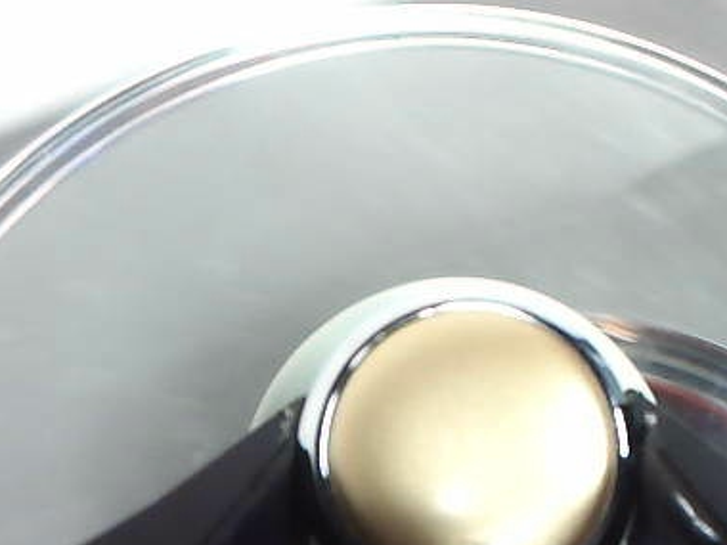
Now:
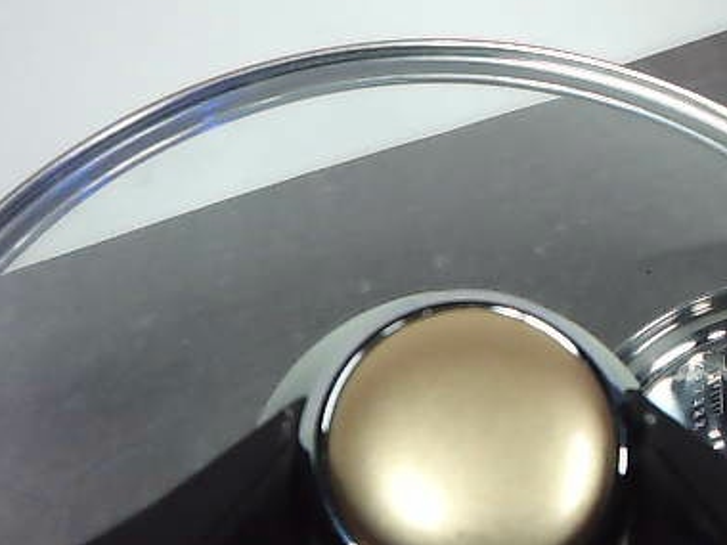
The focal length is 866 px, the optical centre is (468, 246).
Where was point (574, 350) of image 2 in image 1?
moved
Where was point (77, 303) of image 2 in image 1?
out of view
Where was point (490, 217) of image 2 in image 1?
[166, 225]
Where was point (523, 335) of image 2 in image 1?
moved
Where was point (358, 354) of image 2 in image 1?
moved
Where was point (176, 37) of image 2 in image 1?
out of view
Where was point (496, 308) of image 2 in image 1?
moved
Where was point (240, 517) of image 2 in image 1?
on the gripper
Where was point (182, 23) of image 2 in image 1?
out of view
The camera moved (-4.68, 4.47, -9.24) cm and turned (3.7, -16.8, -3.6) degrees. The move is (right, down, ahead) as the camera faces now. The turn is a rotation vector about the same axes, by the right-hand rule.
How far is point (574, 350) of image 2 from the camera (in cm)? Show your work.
Same point in image 1: it moved, so can't triangulate
Depth: about 11.3 cm
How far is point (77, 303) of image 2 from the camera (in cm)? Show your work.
Same point in image 1: out of view, so can't triangulate
Depth: about 78.2 cm
